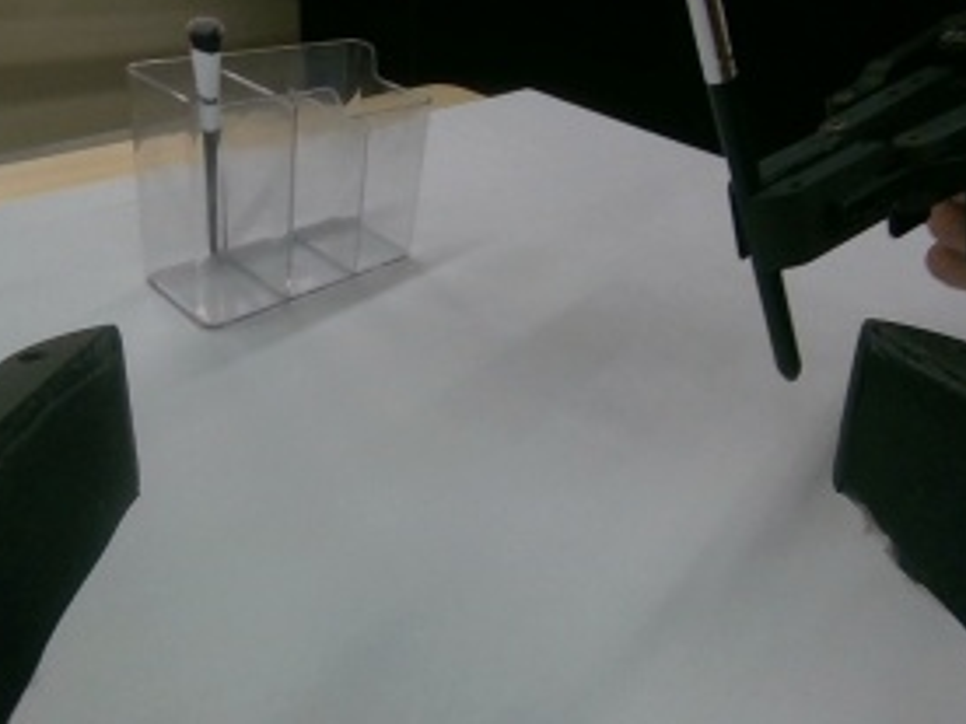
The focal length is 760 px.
The width across the organiser works out to 13.2 cm.
The picture puts the organiser at a depth of 32.1 cm.
